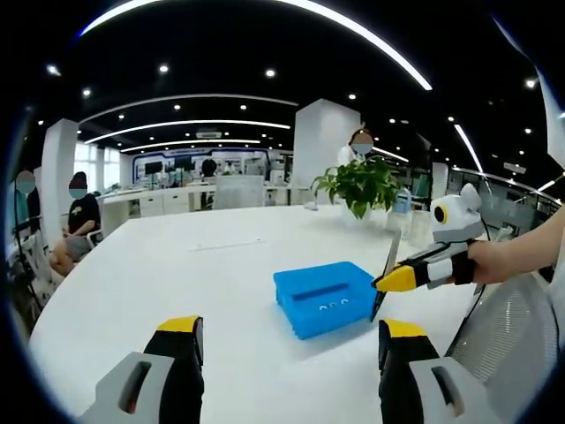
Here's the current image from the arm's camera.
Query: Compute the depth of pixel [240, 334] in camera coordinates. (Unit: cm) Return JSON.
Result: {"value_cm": 23.7}
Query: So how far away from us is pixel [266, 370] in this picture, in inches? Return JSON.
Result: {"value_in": 7.1}
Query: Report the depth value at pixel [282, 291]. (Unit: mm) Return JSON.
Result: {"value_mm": 273}
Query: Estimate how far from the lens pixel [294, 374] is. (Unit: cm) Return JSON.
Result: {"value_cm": 17.9}
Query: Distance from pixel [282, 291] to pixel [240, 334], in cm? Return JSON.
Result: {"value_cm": 9.4}
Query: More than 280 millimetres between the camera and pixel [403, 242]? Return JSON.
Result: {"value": true}
